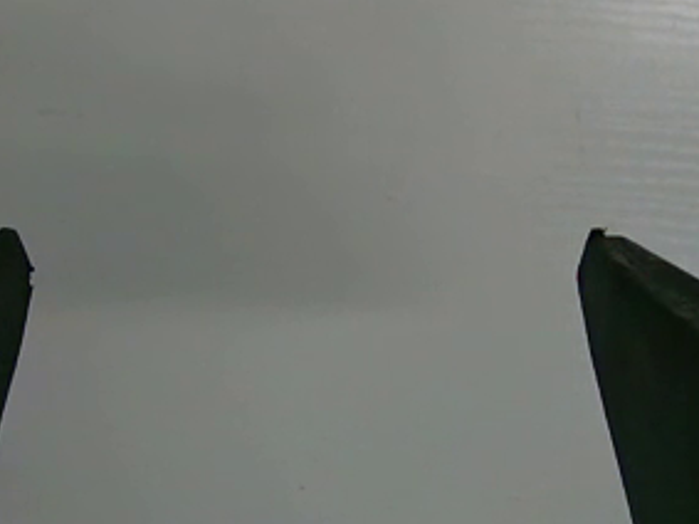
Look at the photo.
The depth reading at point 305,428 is 31.8 cm.
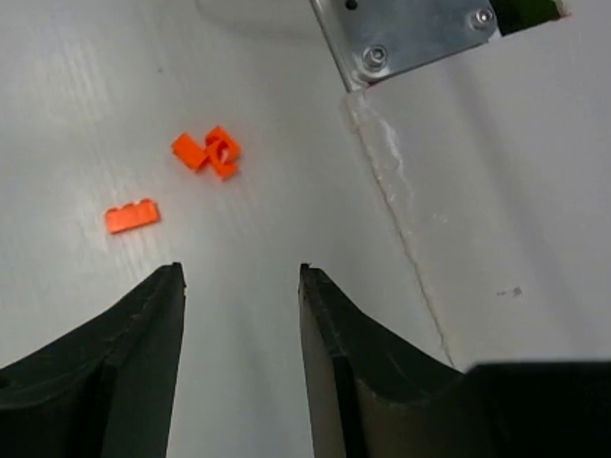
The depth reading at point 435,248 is 28.5 cm.
